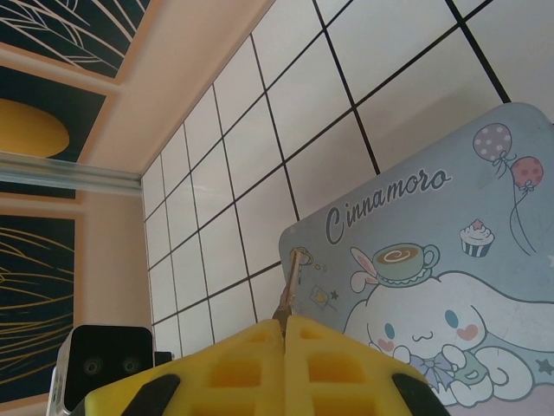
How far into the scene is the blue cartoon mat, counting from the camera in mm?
165 mm

